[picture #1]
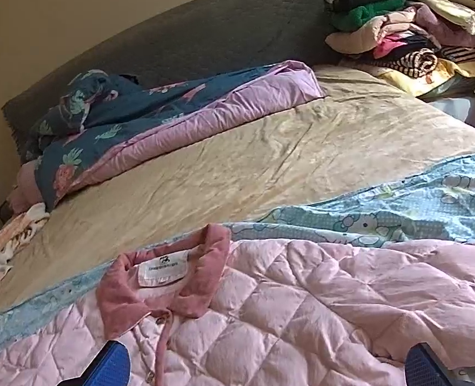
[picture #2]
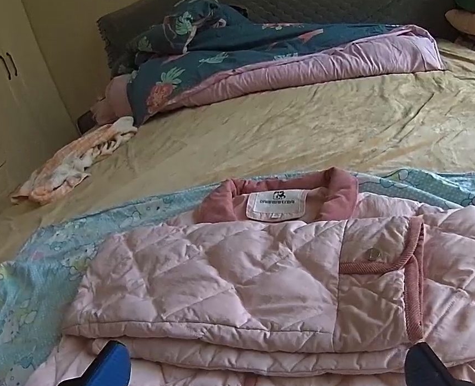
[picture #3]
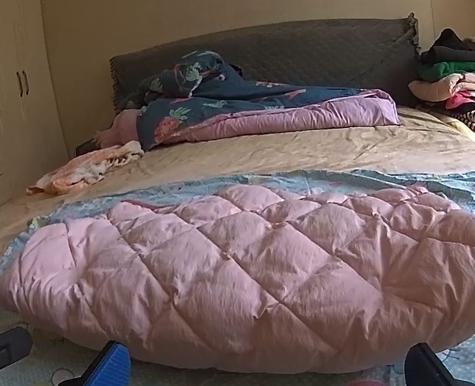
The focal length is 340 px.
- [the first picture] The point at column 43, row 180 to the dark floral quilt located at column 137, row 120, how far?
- ~0.51m
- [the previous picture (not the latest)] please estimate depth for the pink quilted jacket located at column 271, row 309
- ~0.30m
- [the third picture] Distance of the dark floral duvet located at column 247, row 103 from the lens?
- ~1.59m
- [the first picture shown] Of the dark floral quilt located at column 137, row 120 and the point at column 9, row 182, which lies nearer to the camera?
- the dark floral quilt located at column 137, row 120
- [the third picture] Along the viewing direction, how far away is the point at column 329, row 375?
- ~0.27m
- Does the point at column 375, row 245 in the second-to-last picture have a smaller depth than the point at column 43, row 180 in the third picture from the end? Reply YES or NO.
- YES
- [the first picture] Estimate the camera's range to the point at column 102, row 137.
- ~1.32m
